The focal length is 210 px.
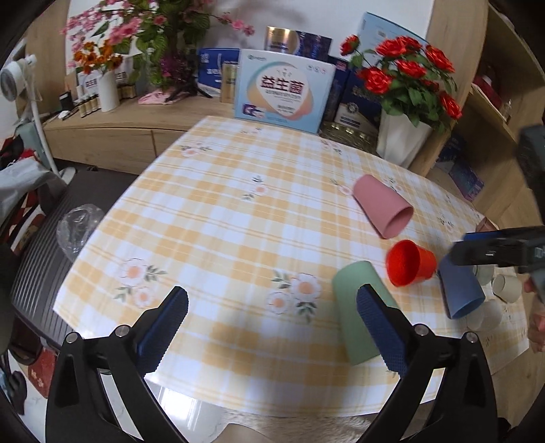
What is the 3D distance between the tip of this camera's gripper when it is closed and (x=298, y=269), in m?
0.134

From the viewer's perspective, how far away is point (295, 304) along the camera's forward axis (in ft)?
0.746

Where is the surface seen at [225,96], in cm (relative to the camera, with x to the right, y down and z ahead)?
(-17.5, -49.9, 68.2)

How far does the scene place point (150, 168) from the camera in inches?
13.40

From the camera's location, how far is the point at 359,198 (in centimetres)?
34.5

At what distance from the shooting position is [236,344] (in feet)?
0.615

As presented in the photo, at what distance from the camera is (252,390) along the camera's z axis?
158 millimetres

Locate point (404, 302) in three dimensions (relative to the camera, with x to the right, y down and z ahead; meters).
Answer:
(0.192, 0.110, 0.243)

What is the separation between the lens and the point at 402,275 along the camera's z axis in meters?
0.255

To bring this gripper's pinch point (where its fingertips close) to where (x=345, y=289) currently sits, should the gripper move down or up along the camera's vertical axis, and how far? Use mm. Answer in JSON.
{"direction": "down", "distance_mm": 32}

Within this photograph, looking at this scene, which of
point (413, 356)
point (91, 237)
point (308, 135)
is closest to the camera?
point (413, 356)

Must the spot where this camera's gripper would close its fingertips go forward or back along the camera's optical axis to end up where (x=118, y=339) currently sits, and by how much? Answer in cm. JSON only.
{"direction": "back", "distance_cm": 7.4}

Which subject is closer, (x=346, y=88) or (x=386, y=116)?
(x=386, y=116)

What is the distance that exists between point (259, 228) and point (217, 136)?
28.6cm

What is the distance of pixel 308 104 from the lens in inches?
21.32

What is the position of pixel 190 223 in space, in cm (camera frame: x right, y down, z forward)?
(-11.2, -0.4, 27.6)

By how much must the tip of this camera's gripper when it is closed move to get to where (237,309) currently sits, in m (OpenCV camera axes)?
(-0.036, 0.055, 0.083)

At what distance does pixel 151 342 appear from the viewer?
65mm

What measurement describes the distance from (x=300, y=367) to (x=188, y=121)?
687mm

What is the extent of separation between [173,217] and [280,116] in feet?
1.580

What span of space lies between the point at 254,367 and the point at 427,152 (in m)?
0.691

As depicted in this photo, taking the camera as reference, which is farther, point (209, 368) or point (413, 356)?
point (209, 368)

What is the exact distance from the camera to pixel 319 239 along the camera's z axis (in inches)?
11.63

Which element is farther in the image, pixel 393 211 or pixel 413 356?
pixel 393 211

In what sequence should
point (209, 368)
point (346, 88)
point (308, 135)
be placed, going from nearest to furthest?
point (209, 368) < point (308, 135) < point (346, 88)

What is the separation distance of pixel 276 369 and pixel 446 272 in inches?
12.21

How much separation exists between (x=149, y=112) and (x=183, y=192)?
0.572 m
